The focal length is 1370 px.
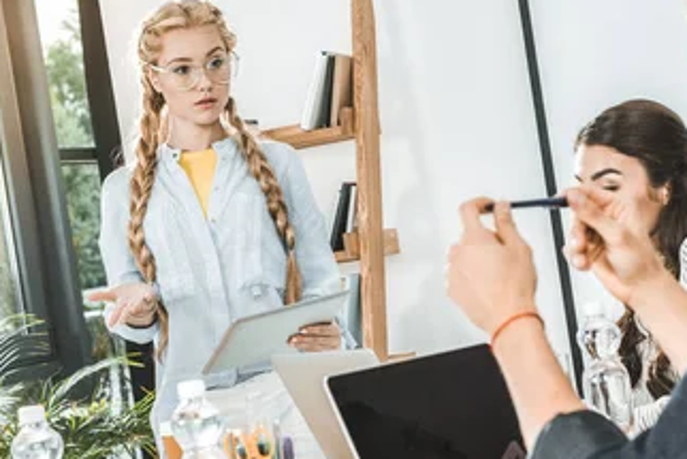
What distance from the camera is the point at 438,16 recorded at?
435cm

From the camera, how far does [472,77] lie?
4319 mm

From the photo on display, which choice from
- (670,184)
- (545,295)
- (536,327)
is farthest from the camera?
(545,295)

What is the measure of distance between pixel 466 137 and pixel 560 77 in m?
0.35

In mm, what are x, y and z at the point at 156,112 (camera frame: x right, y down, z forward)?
(-446, -280, 3250)

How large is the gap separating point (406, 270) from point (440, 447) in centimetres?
278

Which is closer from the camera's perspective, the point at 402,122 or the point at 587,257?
the point at 587,257

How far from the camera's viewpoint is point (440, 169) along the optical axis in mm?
4364

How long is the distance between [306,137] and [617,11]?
1.04m

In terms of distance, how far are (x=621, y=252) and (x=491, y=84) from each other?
272cm

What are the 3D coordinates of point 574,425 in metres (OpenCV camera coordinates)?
(0.21, 0.17, 1.23)

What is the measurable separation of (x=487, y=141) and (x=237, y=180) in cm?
134

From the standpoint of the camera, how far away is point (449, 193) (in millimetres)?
4357

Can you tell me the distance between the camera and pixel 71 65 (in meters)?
4.95

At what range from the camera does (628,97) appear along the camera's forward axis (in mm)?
4085

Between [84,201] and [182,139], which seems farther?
[84,201]

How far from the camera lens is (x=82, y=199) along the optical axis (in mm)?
4872

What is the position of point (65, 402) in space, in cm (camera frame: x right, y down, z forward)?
(-94, 58, 456)

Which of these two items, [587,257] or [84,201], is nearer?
[587,257]

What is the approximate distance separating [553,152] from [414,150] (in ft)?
1.52

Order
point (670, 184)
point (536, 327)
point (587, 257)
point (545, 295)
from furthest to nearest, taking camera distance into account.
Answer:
point (545, 295) → point (670, 184) → point (587, 257) → point (536, 327)

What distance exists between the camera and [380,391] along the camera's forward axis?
5.54ft

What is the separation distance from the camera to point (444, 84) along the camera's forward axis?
436 centimetres
